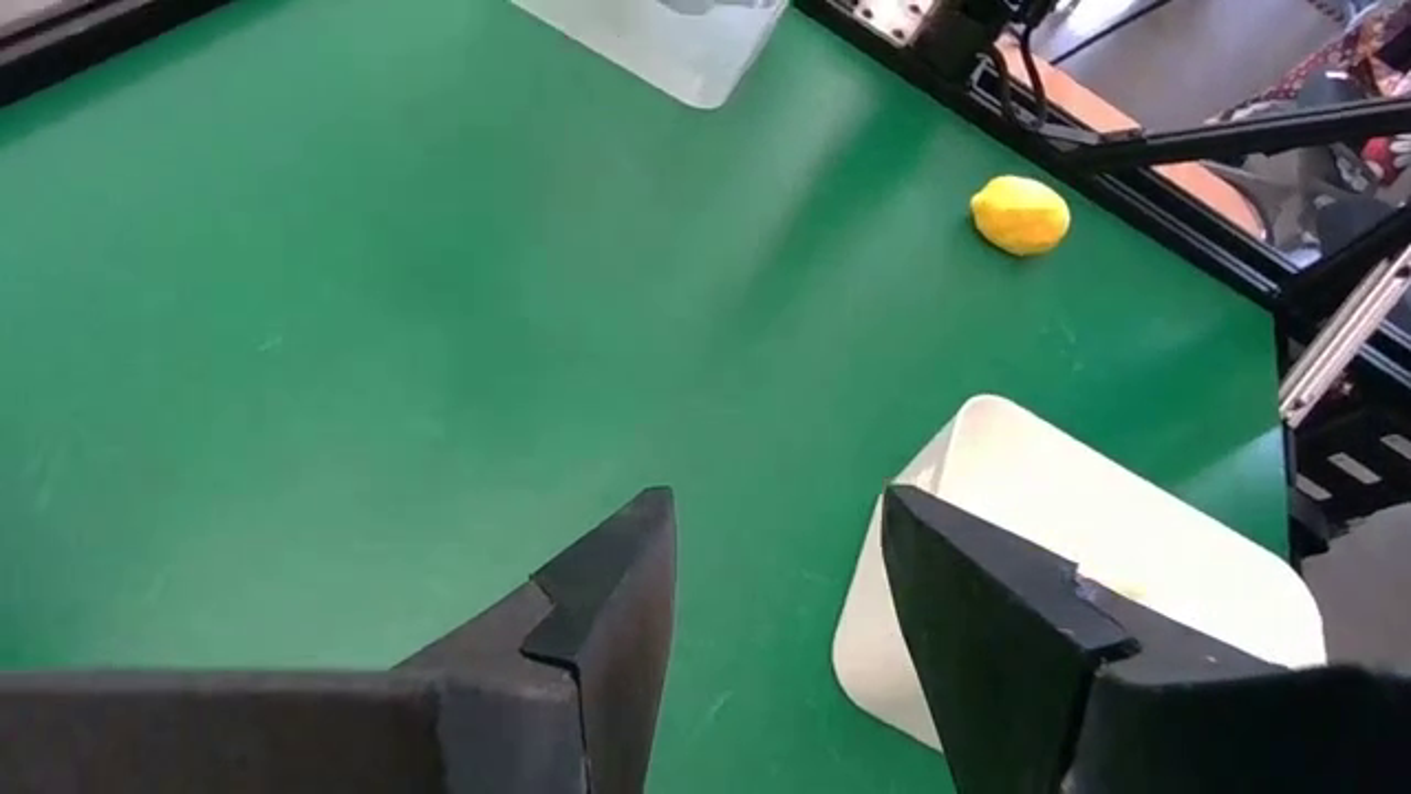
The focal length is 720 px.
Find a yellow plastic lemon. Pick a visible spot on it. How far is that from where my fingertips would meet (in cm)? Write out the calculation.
Where the fingertips would meet: at (777, 529), depth ≈ 11.0 cm
Yellow plastic lemon: at (1017, 206), depth ≈ 49.8 cm
Forward = object depth − fingertip depth = 49.8 − 11.0 = 38.8 cm
Right of the fingertips ≈ 20.5 cm
Down from the fingertips ≈ -15.8 cm
Total distance = √(forward² + right² + down²) = √(38.8² + 20.5² + (-15.8)²) = 46.6 cm
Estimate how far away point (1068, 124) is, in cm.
62.1
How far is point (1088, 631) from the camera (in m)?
0.063
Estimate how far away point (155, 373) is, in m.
0.286
